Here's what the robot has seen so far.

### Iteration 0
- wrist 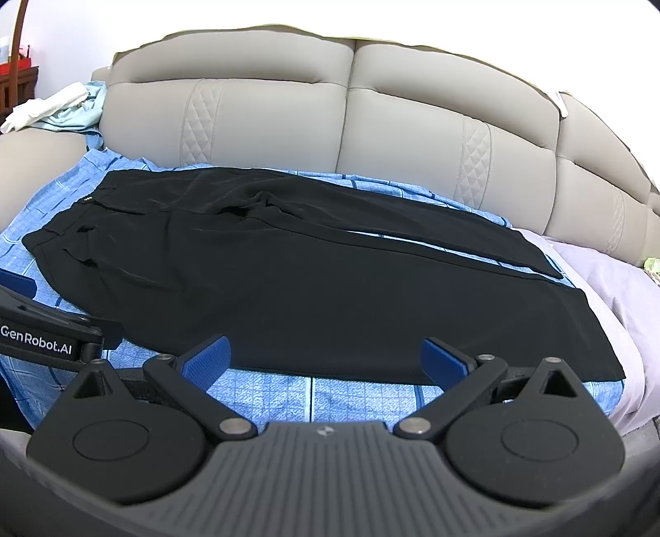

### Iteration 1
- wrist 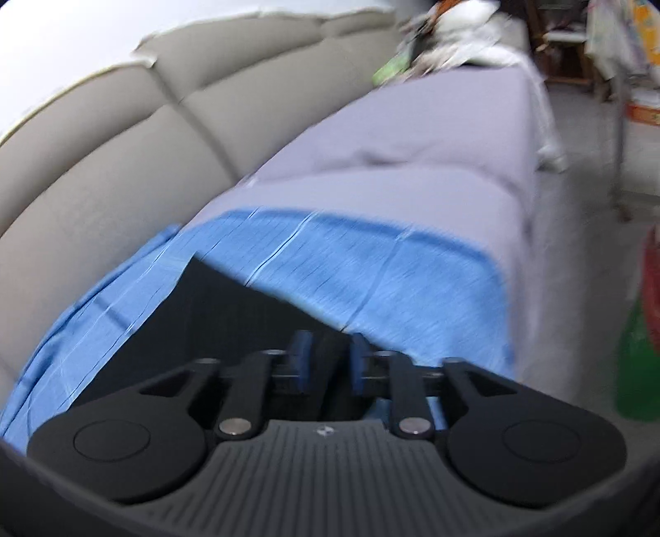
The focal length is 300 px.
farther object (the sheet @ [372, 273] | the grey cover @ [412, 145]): the grey cover
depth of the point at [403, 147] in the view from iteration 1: 0.42 meters
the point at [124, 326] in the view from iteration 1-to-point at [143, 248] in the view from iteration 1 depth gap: 0.19 meters
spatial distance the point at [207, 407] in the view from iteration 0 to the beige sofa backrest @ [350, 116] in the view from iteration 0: 0.71 meters
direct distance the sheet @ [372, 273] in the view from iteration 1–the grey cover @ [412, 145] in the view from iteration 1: 0.27 meters
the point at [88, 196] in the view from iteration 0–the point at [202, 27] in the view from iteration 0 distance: 0.50 meters
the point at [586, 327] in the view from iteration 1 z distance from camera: 0.45 meters
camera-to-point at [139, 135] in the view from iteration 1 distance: 0.51 meters
